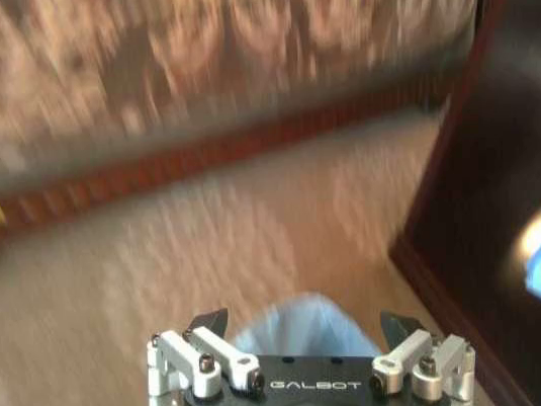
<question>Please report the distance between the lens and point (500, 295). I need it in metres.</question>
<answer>0.612 m.</answer>
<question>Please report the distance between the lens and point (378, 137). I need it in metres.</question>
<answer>1.234 m.</answer>
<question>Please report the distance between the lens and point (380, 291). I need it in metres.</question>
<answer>0.840 m.</answer>
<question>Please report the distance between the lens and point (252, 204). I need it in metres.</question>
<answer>0.999 m.</answer>
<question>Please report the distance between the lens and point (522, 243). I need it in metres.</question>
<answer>0.563 m.</answer>
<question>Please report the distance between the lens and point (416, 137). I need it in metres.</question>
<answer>1.256 m.</answer>
